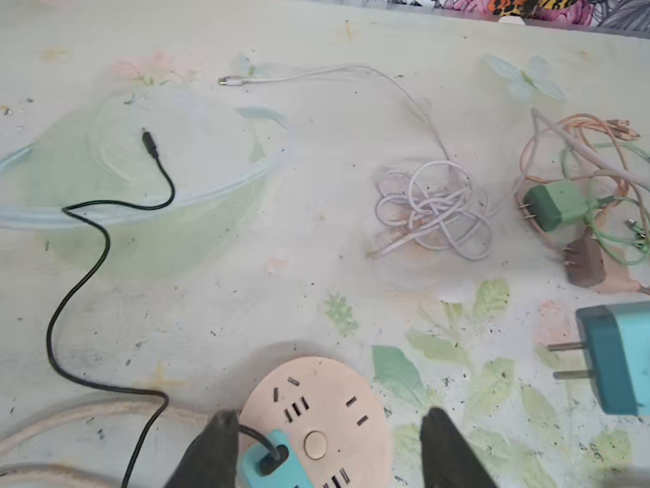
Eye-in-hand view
Would lining up on the round pink power strip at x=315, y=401 mean heading right? (yes/no) -> no
How far ahead along the tool axis is the round pink power strip from the TCP in meters? Number only. -> 0.122
